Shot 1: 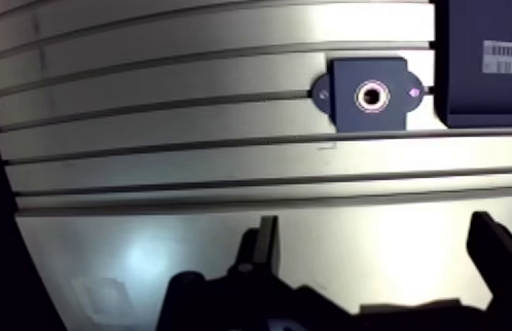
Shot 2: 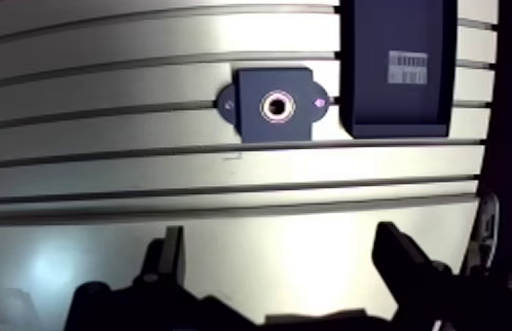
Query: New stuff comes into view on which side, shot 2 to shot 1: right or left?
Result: left
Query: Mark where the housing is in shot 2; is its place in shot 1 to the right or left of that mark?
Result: right
